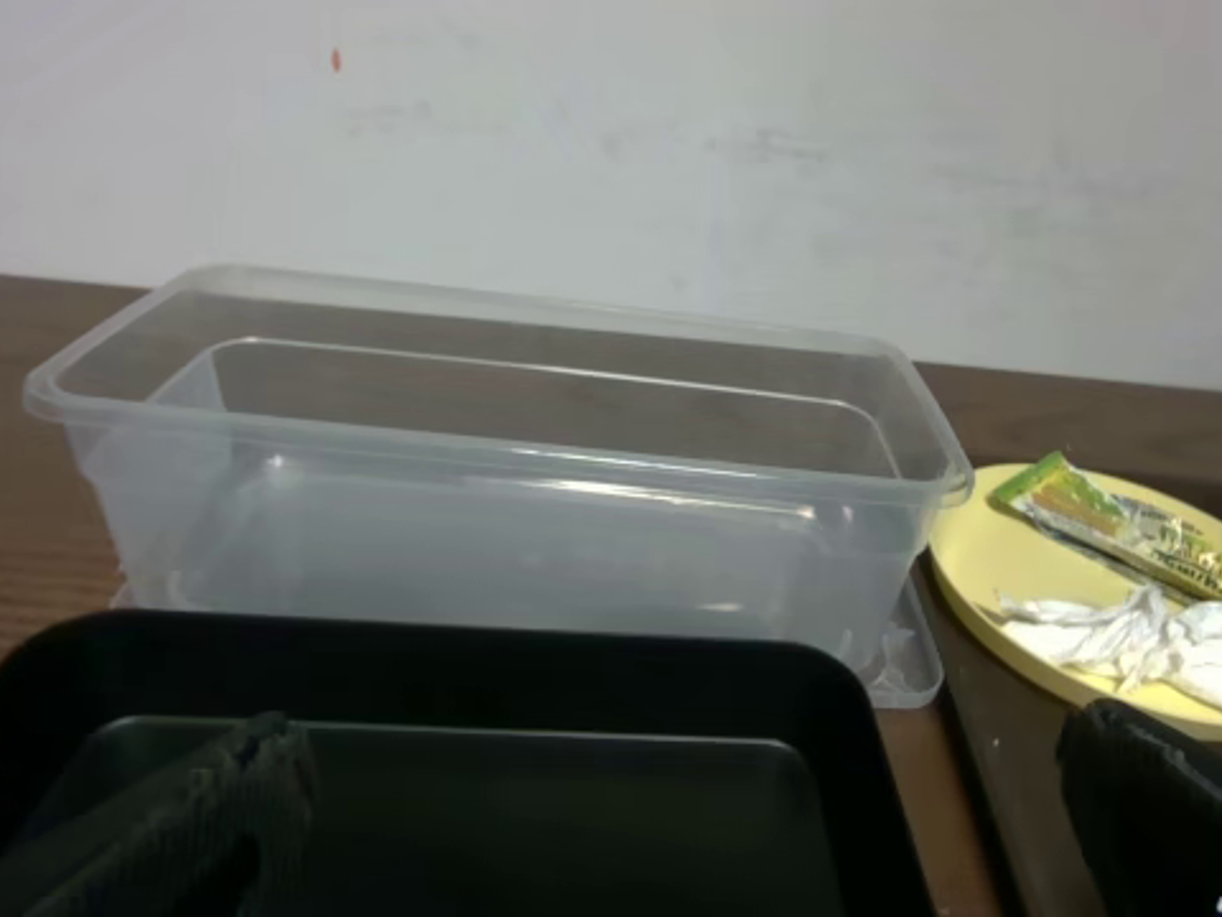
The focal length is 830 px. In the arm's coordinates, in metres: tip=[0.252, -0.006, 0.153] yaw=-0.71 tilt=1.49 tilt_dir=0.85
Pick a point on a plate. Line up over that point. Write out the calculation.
Plate: pixel (1019, 599)
Where the gripper would land: below the picture
Offset right in the picture ≈ 0.187 m
Offset up in the picture ≈ 0.238 m
Picture right, in the arm's axes = (cos(yaw), sin(yaw)) = (cos(-0.71), sin(-0.71)) = (0.758, -0.652)
Picture up, in the arm's axes = (-sin(yaw), cos(yaw)) = (0.652, 0.758)
Move = offset right * picture right + offset up * picture up = 0.187 * (0.758, -0.652) + 0.238 * (0.652, 0.758) = (0.297, 0.058) m
New position = tip + move = (0.252, -0.006) + (0.297, 0.058) = (0.549, 0.052) m
Distance to move = sqrt(0.297^2 + 0.058^2) = 0.303 m
Already lined up (within 0.02 m)? 0.303 >= 0.02, so no
